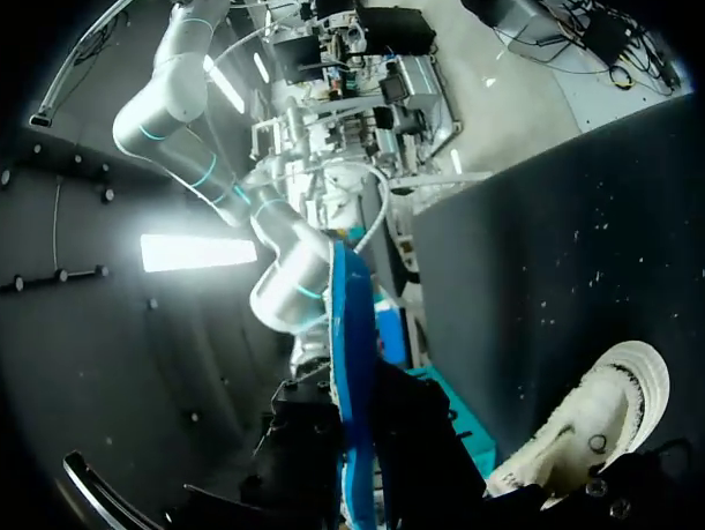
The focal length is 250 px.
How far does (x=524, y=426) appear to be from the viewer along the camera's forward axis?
0.200 m

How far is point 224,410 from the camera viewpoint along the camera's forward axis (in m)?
2.882

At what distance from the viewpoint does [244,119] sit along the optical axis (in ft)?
13.382

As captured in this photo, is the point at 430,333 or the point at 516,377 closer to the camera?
the point at 516,377

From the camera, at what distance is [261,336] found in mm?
4486

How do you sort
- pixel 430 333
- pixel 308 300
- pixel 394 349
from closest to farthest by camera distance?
pixel 308 300
pixel 430 333
pixel 394 349

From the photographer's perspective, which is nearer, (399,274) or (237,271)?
(399,274)

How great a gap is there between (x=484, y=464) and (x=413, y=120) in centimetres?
232.3

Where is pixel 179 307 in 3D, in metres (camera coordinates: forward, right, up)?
(2.487, -2.194, -0.516)

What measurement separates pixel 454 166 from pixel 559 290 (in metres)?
1.826

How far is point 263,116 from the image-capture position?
178.26 inches

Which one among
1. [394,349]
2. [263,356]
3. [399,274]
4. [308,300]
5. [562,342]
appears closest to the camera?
[562,342]

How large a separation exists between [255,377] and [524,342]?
4725 mm

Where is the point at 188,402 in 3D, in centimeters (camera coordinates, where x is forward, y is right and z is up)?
(224.3, -213.4, -173.8)

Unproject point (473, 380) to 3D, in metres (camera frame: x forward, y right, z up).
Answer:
(0.369, 0.220, -0.209)

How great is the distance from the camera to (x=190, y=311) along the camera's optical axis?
8.893ft

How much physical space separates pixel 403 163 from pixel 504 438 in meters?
3.203

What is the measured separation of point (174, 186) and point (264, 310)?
3195 millimetres

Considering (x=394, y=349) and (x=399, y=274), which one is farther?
(x=394, y=349)

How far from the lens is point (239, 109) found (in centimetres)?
369.6

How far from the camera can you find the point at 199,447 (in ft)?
6.816

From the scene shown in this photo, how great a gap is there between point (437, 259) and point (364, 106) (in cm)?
180.2

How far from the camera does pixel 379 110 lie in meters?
1.943
